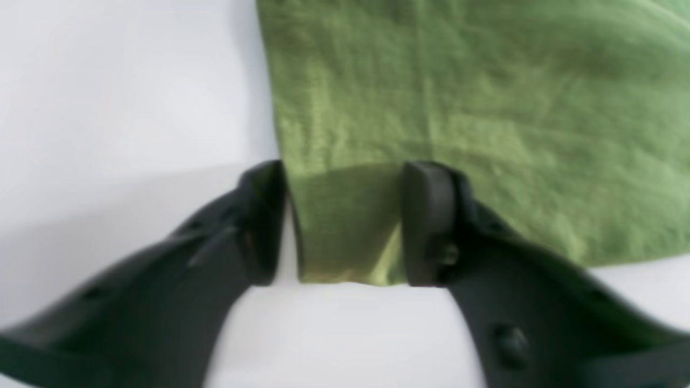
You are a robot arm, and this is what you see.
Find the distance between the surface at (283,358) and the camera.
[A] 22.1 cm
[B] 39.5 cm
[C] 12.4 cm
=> C
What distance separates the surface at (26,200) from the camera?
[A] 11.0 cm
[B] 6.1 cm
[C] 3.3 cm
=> A
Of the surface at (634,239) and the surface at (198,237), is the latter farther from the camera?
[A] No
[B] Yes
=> A
